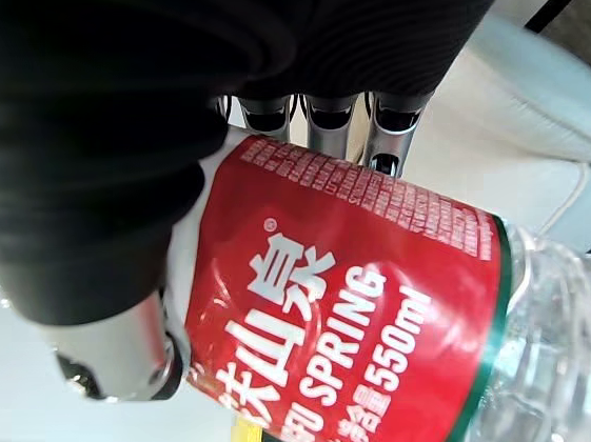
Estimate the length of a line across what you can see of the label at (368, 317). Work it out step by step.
Actual size ~ 7.0 cm
Edge pixels: (196, 265), (495, 356)
Size in the image = sqrt((495 - 196)**2 + (356 - 265)**2) = 313 px
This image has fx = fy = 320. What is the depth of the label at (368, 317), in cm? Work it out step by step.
Depth = focal length * actual size / size in the image = 320 * 7.0 / 313 = 7.2 cm
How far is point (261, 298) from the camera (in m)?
0.074
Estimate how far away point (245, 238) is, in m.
0.078
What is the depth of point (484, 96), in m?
0.341
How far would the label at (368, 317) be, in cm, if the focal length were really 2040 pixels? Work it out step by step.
Depth = focal length * actual size / size in the image = 2040 * 7.0 / 313 = 45.6 cm
